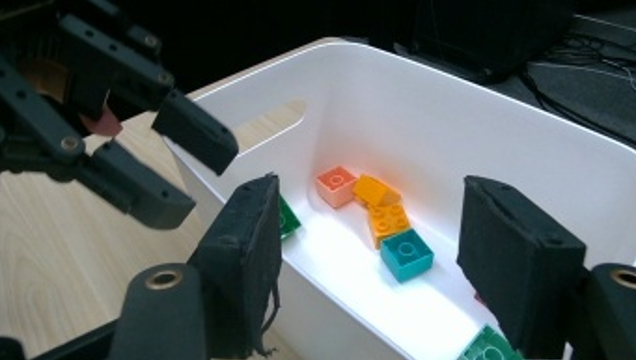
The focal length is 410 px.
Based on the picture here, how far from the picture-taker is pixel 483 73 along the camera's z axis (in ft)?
5.739

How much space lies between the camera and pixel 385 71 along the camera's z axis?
0.326m

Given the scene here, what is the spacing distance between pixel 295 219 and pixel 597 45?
2235 mm

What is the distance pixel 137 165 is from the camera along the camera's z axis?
6.06 inches

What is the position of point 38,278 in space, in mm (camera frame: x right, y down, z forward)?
(-243, 86, 363)

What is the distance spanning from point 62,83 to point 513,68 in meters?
1.897

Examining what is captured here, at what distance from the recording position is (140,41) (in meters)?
0.189

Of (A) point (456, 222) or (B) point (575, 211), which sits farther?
(A) point (456, 222)

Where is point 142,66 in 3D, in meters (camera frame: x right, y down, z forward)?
(-0.077, -0.050, 0.182)

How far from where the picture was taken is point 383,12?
1.660m

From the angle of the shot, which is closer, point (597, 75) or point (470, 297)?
point (470, 297)

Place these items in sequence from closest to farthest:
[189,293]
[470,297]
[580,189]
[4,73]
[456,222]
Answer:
1. [189,293]
2. [4,73]
3. [580,189]
4. [470,297]
5. [456,222]

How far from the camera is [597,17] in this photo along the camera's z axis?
2.006 m

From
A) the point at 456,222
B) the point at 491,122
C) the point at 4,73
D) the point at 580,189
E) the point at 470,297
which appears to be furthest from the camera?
the point at 456,222

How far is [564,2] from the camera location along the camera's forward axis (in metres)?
1.797

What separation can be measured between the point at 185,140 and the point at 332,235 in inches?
8.15

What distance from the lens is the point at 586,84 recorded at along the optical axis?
170.0 centimetres

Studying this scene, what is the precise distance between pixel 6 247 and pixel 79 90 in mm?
287

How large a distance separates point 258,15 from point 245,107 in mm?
955

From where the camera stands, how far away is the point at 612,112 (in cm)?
154.0

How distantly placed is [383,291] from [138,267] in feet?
0.702

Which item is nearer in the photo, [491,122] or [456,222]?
[491,122]

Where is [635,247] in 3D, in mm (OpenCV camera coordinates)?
(149, 32, 182)
